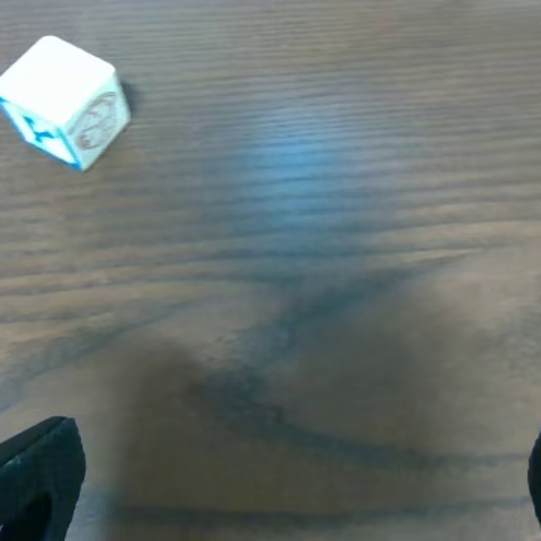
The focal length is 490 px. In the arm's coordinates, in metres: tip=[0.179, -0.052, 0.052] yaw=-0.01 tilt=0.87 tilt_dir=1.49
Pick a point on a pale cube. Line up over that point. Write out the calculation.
Pale cube: at (56, 92)
Going straight down, the gripper lands at: (281, 458)
Error right in the picture ≈ -0.082 m
Error up in the picture ≈ 0.114 m
Picture right, in the arm's axes = (cos(yaw), sin(yaw)) = (cos(-0.01), sin(-0.01)) = (1.000, -0.010)
Picture up, in the arm's axes = (-sin(yaw), cos(yaw)) = (0.010, 1.000)
Move = error right × picture right + error up × picture up = -0.082 × (1.000, -0.010) + 0.114 × (0.010, 1.000) = (-0.081, 0.115) m
New position = tip + move = (0.179, -0.052) + (-0.081, 0.115) = (0.098, 0.063) m
Length of the move = √((-0.081)² + 0.115²) = 0.141 m
Lined up before the move (within 0.02 m)? 0.141 ≥ 0.02, so no
